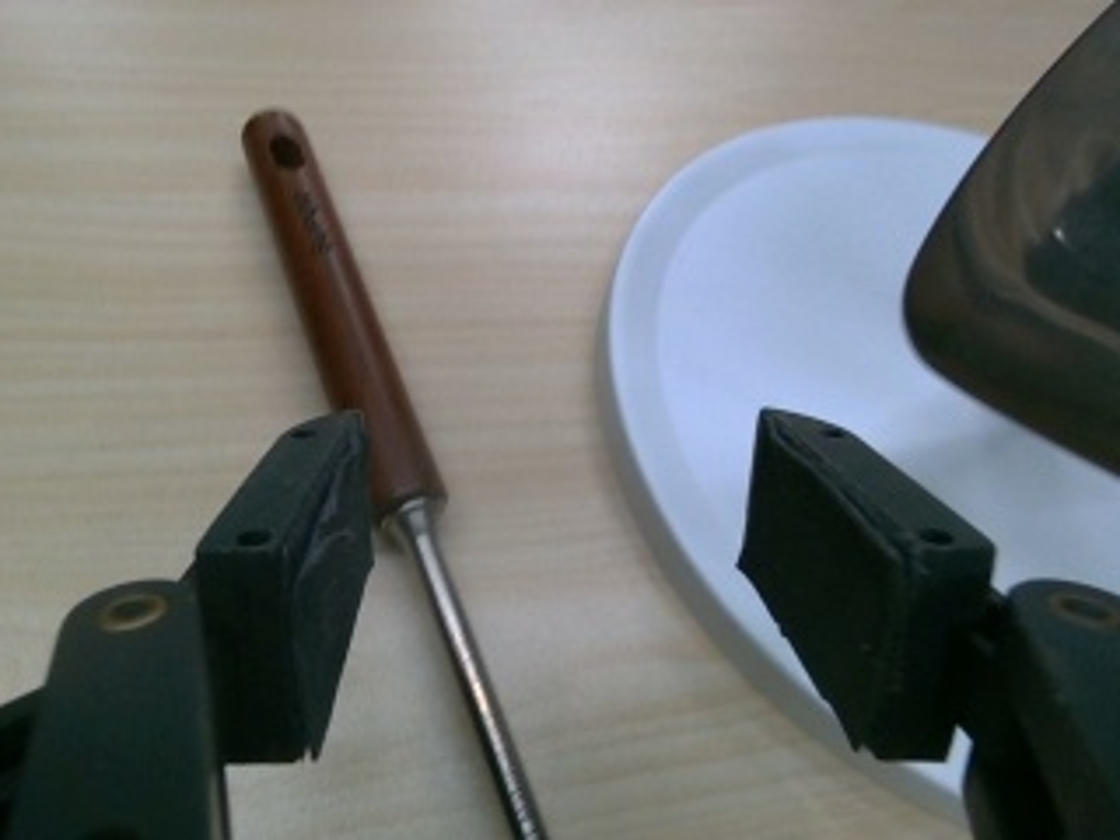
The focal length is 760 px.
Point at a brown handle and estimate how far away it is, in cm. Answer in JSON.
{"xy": [344, 334], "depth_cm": 17.2}
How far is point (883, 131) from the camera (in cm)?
23.8
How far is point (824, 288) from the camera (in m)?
0.20
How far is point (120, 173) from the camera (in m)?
0.21
